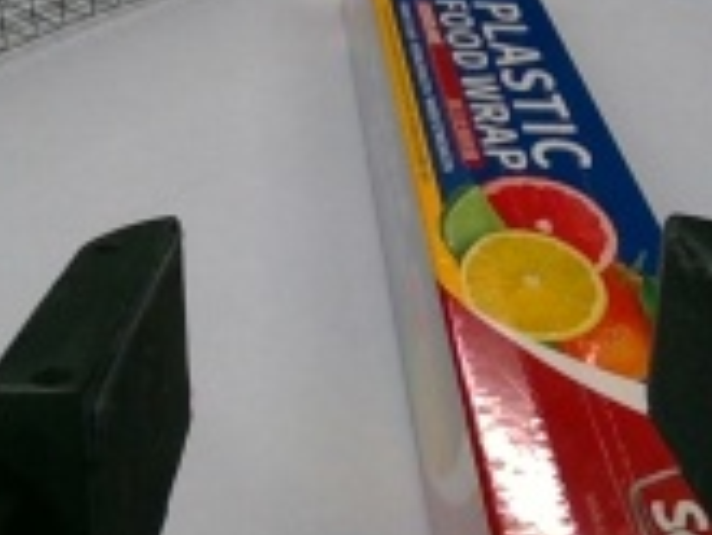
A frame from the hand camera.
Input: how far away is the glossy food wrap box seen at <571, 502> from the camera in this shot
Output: 6 inches.
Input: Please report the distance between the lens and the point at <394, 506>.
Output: 9 inches.
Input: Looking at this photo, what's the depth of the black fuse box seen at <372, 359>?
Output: Not in this picture.
